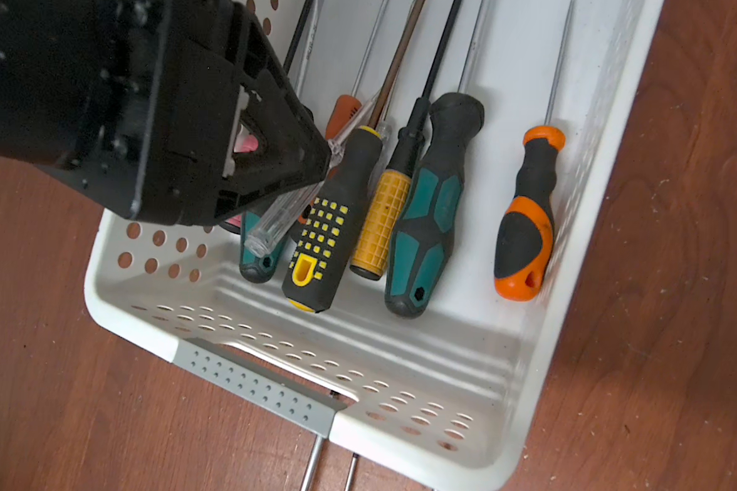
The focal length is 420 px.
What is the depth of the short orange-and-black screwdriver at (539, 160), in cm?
21.3
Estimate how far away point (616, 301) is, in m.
0.207
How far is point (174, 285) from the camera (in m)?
0.250
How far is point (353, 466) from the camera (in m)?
0.240
